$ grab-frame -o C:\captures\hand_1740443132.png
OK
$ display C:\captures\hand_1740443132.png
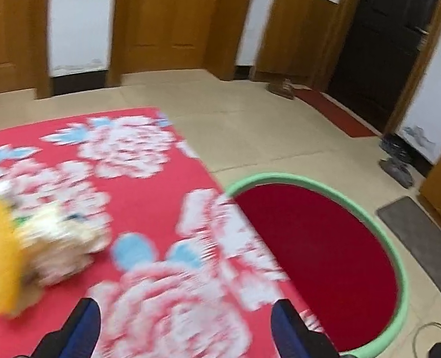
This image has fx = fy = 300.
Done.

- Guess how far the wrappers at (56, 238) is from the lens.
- Roughly 0.15 m.
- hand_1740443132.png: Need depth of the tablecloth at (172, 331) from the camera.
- Roughly 0.18 m.
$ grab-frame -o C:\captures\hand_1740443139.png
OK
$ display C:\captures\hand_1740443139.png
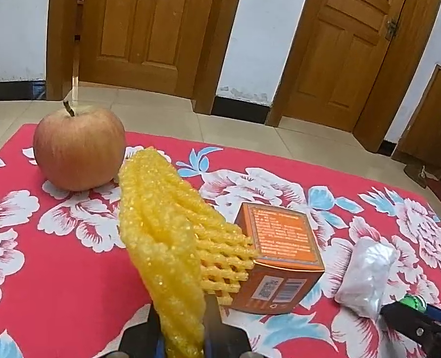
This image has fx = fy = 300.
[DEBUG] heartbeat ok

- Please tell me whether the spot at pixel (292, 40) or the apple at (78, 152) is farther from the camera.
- The spot at pixel (292, 40).
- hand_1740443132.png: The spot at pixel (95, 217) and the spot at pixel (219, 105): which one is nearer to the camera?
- The spot at pixel (95, 217).
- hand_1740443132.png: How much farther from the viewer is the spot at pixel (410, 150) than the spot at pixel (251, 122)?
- Roughly 0.30 m.
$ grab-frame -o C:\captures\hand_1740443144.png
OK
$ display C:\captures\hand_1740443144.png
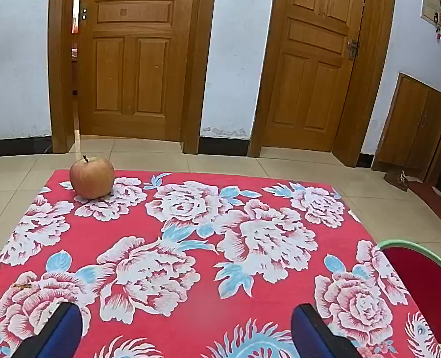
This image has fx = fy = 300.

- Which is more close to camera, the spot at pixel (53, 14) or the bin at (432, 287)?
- The bin at (432, 287).
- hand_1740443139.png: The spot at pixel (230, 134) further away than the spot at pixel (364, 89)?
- No.
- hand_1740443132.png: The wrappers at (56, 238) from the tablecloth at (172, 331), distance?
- Roughly 0.10 m.
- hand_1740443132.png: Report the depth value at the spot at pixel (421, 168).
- Roughly 1.98 m.
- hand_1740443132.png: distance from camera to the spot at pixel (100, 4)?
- Roughly 1.40 m.
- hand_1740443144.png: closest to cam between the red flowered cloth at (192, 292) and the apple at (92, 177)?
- The red flowered cloth.
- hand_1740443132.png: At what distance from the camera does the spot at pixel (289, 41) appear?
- Roughly 2.30 m.
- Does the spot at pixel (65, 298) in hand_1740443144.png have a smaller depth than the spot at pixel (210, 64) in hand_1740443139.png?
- Yes.
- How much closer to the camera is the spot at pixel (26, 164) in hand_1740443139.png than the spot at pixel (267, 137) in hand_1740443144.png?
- 2.13 m.
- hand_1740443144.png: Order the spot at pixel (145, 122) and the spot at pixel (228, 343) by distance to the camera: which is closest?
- The spot at pixel (228, 343).
